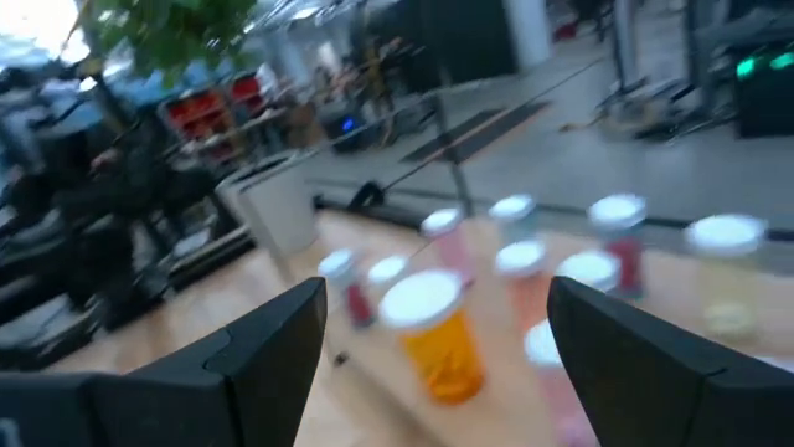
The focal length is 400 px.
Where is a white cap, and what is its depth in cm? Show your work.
Location: (726, 235)
Edge pixels: (725, 215), (725, 256)
Size in the image = 256 − 215 = 41 px
Actual size ≈ 1.9 cm
Distance = focal length × actual size / size in the image = 400 × 1.9 / 41 = 18.5 cm
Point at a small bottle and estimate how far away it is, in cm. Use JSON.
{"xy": [419, 309], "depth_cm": 20.6}
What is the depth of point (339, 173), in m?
4.598
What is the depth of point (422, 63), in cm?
506.1
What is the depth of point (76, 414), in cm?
3.6
